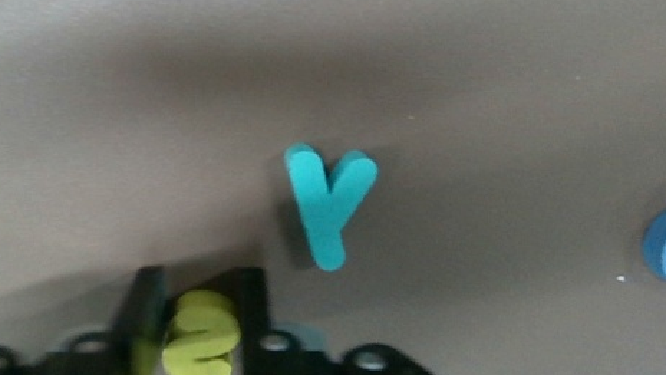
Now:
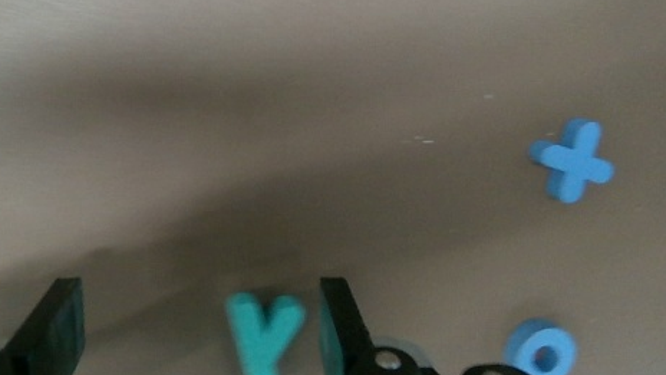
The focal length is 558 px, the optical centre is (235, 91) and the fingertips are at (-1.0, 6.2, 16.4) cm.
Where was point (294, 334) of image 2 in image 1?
[364, 195]
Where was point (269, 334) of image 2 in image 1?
[335, 194]
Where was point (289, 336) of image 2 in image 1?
[358, 198]
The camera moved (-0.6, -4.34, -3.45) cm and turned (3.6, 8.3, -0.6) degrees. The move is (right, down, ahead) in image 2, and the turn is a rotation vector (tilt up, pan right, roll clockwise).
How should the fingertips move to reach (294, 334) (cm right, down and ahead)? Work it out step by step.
Match in image 1: (364, 195)
Lens distortion: small
Without the rotation = (364, 195) rotated by (-3.6, -8.3, 0.6) degrees = (281, 230)
Shift in y = 230 - 334 = -104 px
Pixels from centre = 230 - 91 = 139 px
Depth = (focal length · move down - pixels from centre · move ahead) / shift = (558 · (-4.34) - 139 · (-3.45)) / (-104) = (-2421.72 - (-479.55)) / (-104) = -1942.17 / (-104) = 18.7 cm
Right of the camera = (x - centre x) · depth / focal length = (294 - 235) · 18.7 / 558 = 2.0 cm
Down from the camera = (y - centre y) · depth / focal length = (334 - 91) · 18.7 / 558 = 8.1 cm
Offset = (right, down, depth) - fingertips = (2.0, 8.1, 18.7) - (-1.0, 6.2, 16.4) = (3.0, 1.9, 2.3) cm
Between the fingers? no
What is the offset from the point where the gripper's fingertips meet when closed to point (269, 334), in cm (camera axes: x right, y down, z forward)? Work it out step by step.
Match in image 1: (335, 194)
Lens distortion: small
Without the rotation = (335, 194) rotated by (-3.6, -8.3, 0.6) degrees = (253, 230)
Shift in y = 230 - 334 = -104 px
Pixels from centre = 230 - 91 = 139 px
Depth = (focal length · move down - pixels from centre · move ahead) / shift = (558 · (-4.34) - 139 · (-3.45)) / (-104) = (-2421.72 - (-479.55)) / (-104) = -1942.17 / (-104) = 18.7 cm
Right of the camera = (x - centre x) · depth / focal length = (269 - 235) · 18.7 / 558 = 1.1 cm
Down from the camera = (y - centre y) · depth / focal length = (334 - 91) · 18.7 / 558 = 8.1 cm
Offset = (right, down, depth) - fingertips = (1.1, 8.1, 18.7) - (-1.0, 6.2, 16.4) = (2.1, 1.9, 2.3) cm
Between the fingers? no
